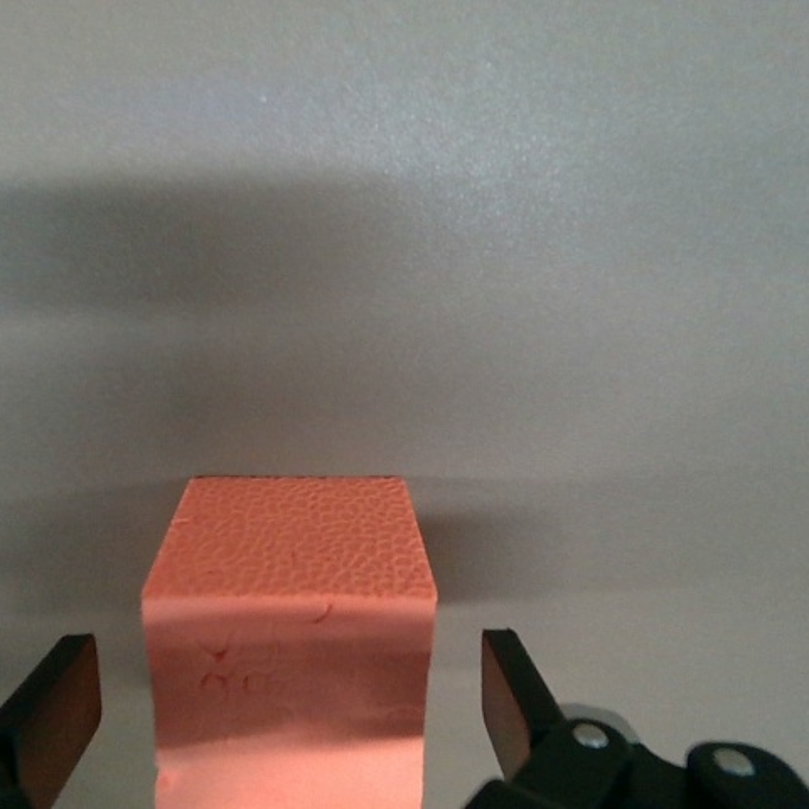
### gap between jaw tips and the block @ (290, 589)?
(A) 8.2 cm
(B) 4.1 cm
(B)

